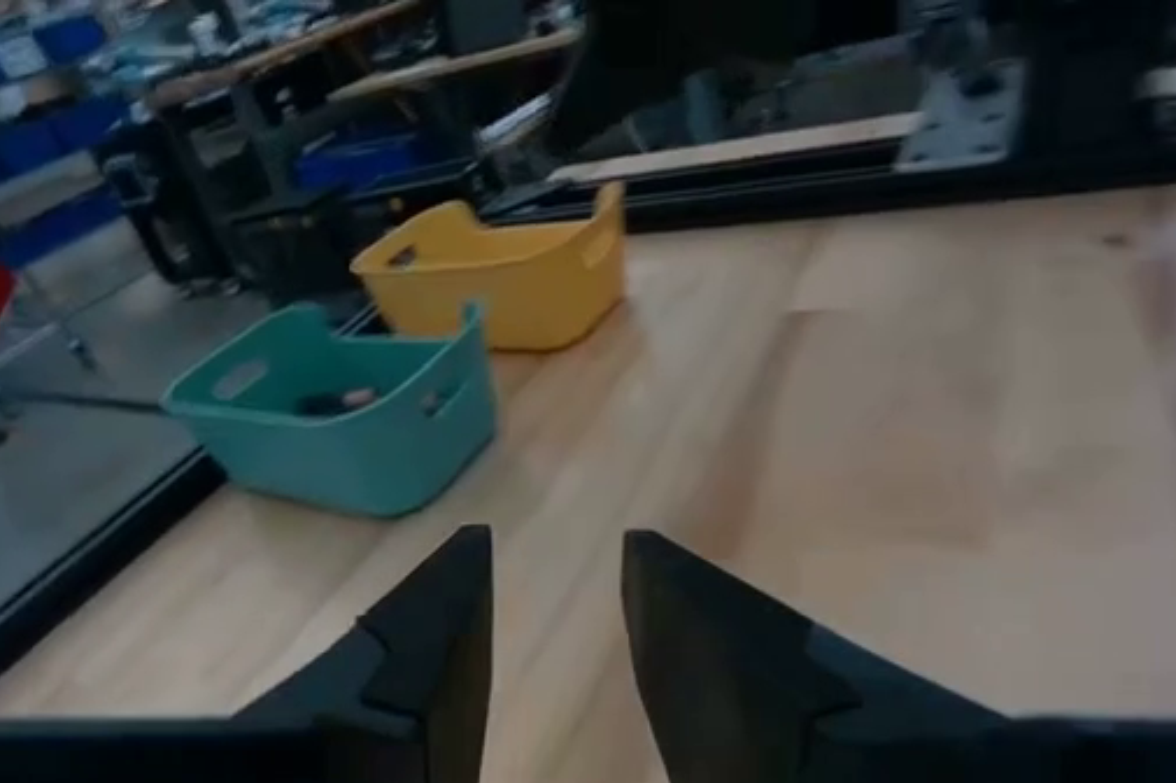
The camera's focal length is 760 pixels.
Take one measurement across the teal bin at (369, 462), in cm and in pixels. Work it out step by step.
Real span ≈ 15.7 cm
Edges: (164, 407), (494, 412)
Span in pixels = √((494 - 164)² + (412 - 407)²) = 330 px
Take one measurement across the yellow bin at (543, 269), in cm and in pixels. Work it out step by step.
Real span ≈ 14.8 cm
Edges: (369, 290), (623, 261)
Span in pixels = √((623 - 369)² + (290 - 261)²) = 256 px
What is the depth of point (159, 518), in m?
0.378
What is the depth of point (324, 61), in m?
3.269
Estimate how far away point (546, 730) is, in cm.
21.7
